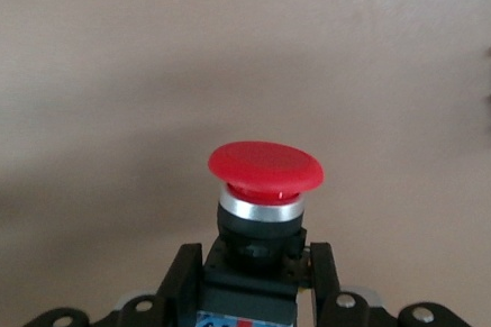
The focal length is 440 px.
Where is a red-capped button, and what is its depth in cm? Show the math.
Position in the image: (264, 172)
Endpoints: (214, 173), (323, 173)
Size in the image = 323 - 214 = 109 px
True size: about 3.6 cm
Distance from the camera = focal length * true size / size in the image = 440 * 3.6 / 109 = 14.5 cm
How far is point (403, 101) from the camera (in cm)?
32.7
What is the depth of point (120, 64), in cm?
32.5
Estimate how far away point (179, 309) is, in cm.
12.3
